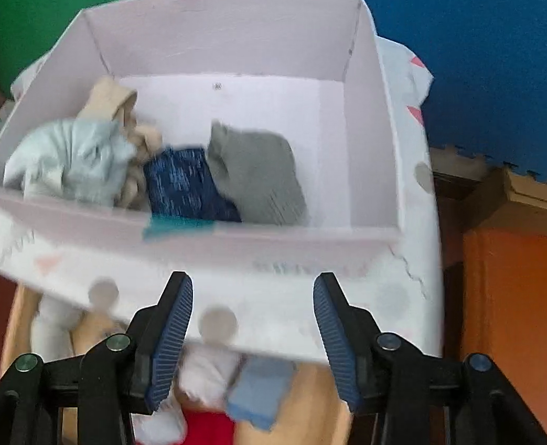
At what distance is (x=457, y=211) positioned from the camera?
2.548 feet

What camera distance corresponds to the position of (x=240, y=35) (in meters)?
0.283

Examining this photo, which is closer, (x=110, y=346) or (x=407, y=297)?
(x=110, y=346)

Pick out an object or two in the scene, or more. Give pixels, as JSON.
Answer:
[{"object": "white box", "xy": [264, 240]}]

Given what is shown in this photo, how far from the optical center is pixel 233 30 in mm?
278

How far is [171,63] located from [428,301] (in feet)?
1.176

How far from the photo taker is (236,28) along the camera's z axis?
27.6 centimetres

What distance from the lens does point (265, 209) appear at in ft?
0.768

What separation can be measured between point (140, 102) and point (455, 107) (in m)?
0.490

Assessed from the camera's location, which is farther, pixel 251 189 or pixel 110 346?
pixel 251 189

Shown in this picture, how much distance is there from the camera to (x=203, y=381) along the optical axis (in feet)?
0.977

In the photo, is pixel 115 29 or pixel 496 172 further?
pixel 496 172

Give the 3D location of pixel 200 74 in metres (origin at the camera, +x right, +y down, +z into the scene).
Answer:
(-0.082, -0.167, 0.331)

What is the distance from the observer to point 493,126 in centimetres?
46.6

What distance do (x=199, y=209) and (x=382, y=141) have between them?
0.141m

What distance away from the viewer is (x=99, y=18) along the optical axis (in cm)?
24.9

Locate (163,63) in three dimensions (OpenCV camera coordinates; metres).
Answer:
(-0.122, -0.179, 0.315)

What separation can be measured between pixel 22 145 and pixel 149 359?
0.647 feet
